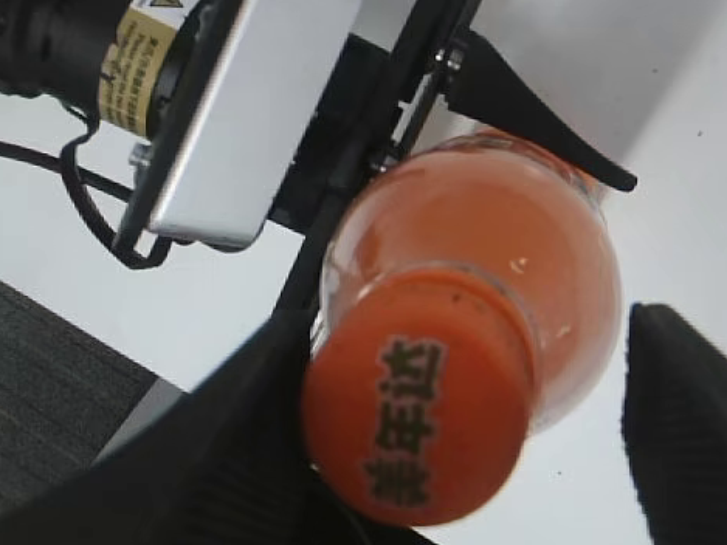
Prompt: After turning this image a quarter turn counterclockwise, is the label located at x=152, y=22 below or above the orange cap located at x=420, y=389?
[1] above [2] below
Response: [2] below

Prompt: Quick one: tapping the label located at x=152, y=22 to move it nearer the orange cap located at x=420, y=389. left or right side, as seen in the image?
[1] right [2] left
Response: [2] left

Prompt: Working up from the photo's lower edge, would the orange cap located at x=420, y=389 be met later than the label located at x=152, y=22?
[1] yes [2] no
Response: [2] no

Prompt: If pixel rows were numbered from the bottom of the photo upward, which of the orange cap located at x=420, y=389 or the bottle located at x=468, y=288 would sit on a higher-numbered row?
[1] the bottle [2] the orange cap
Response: [1] the bottle

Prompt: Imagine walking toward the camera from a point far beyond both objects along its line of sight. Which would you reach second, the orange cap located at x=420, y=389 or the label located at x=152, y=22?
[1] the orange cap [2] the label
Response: [1] the orange cap

